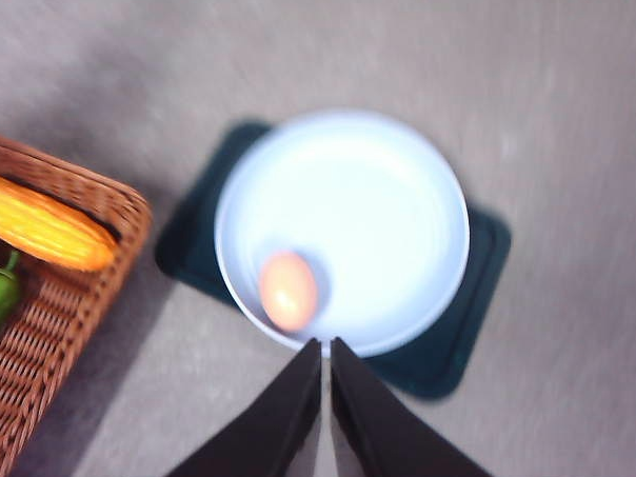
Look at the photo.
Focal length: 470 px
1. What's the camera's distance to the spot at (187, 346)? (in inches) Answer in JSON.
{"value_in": 14.9}
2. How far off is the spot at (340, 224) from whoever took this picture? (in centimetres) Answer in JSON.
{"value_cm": 39.9}
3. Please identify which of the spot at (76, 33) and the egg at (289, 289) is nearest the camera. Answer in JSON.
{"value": "egg at (289, 289)"}
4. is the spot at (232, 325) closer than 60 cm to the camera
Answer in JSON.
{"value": true}
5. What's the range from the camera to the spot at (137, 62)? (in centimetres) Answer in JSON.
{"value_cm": 48.8}
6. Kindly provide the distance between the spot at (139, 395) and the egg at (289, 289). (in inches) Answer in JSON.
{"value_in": 5.6}
